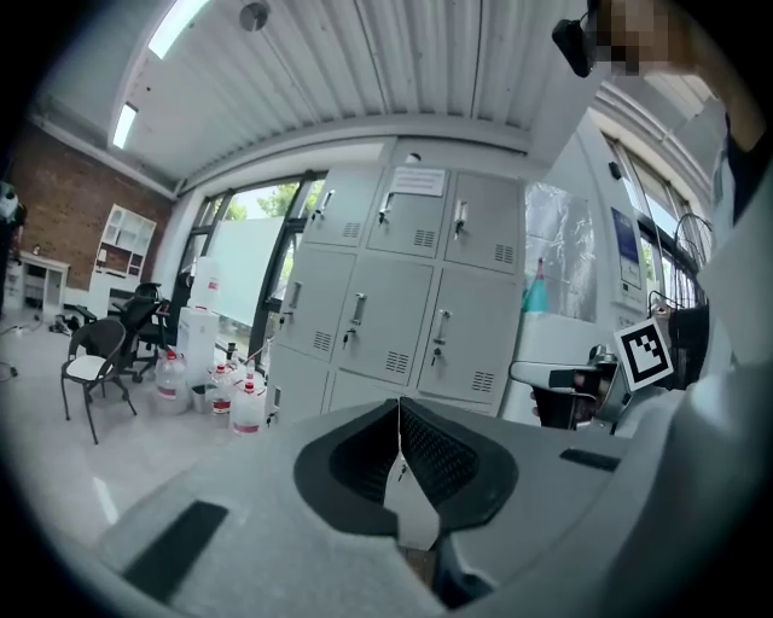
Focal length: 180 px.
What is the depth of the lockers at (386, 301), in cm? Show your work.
True size ≈ 41.8 cm
Edge pixels: (369, 375), (396, 259)
Size in pixels = sqrt((396 - 369)^2 + (375 - 259)^2) = 119 px
Distance = focal length * true size / size in pixels = 180 * 41.8 / 119 = 63.2 cm
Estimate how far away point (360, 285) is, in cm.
64.7
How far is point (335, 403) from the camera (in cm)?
61.4
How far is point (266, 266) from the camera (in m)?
1.68
